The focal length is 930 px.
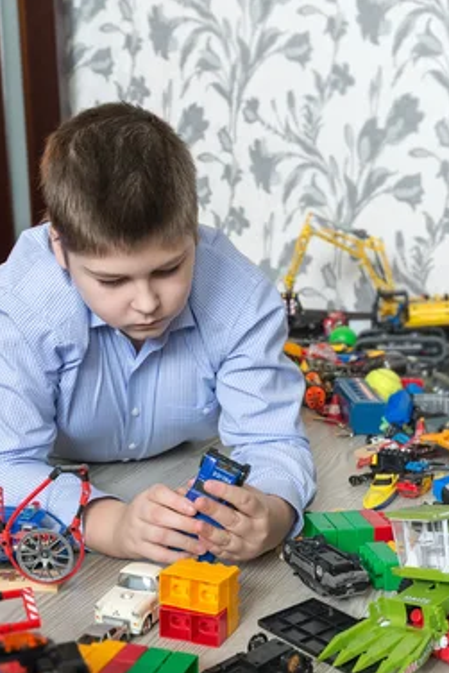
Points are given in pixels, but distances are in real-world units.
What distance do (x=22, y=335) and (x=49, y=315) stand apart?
4 cm

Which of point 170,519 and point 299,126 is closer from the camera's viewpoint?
point 170,519

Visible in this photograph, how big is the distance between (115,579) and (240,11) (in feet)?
6.43

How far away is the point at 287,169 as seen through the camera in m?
2.72

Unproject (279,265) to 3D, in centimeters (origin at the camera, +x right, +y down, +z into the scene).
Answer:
(16, -21, 278)

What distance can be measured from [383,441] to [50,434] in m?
0.65

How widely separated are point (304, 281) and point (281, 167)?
0.34 m

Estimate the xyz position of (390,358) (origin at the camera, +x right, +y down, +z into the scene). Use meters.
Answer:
(0.38, 0.05, 2.15)

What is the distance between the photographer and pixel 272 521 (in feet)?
3.69

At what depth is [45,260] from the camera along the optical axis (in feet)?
4.20

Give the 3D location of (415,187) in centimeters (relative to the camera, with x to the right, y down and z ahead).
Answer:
(53, -41, 260)

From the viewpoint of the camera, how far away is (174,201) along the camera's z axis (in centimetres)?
108

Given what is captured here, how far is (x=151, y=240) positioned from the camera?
3.48 ft

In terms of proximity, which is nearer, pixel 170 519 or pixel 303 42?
pixel 170 519

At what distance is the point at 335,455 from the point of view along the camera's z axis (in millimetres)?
1636

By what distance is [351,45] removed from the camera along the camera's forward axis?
102 inches

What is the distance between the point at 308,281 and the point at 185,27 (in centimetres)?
81

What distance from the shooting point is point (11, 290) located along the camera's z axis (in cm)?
127

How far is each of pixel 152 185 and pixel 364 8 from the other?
1.70 m

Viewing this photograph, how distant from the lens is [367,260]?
2483 millimetres

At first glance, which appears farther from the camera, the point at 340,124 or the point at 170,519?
the point at 340,124

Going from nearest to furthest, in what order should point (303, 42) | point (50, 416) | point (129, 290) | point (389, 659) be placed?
point (389, 659) < point (129, 290) < point (50, 416) < point (303, 42)

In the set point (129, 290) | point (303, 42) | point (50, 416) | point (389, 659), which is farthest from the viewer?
point (303, 42)
